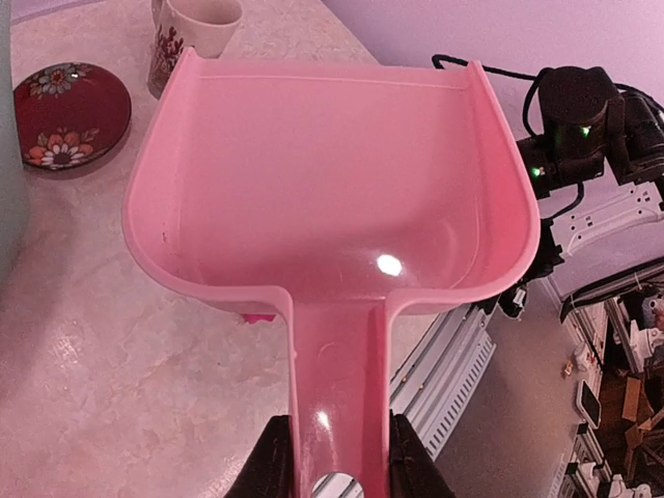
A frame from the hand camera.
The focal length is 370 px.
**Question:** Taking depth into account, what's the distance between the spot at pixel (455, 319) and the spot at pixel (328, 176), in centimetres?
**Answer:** 46 centimetres

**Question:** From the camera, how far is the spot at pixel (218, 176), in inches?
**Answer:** 6 inches

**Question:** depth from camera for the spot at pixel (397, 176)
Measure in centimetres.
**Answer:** 15 centimetres

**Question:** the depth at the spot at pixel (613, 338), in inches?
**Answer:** 41 inches

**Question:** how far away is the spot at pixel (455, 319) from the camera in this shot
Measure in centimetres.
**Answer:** 54 centimetres

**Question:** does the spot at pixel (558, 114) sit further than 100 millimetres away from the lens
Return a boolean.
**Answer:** true

